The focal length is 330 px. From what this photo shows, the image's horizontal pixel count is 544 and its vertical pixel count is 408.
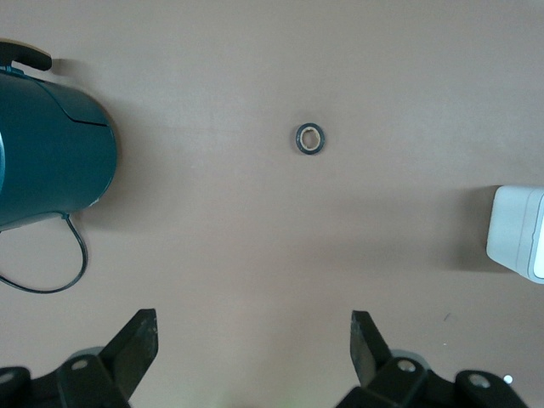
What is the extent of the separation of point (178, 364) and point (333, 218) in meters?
0.43

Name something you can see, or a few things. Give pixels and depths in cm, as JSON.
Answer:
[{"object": "black tape roll", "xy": [311, 139], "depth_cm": 59.7}, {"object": "large dark teal round container", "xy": [47, 156], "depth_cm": 42.0}]

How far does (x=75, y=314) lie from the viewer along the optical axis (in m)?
0.66

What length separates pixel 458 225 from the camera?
616mm

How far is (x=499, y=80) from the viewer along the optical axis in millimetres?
575

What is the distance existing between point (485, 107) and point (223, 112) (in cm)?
46.8

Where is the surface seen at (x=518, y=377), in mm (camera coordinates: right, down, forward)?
(494, 344, 663)

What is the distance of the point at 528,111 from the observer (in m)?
0.58

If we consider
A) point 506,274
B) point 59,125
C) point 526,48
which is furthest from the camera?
point 506,274

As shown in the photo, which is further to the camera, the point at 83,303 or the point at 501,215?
the point at 83,303

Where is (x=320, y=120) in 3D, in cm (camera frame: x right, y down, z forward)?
(8.1, -15.7, 59.1)

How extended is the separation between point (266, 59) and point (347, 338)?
0.55 metres

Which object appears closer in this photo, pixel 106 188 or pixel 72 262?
pixel 106 188

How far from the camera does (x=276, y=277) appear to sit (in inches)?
25.12

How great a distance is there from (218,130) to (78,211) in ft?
1.02

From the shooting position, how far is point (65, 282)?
647mm

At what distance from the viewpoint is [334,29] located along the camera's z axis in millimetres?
566

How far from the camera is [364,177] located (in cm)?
60.6
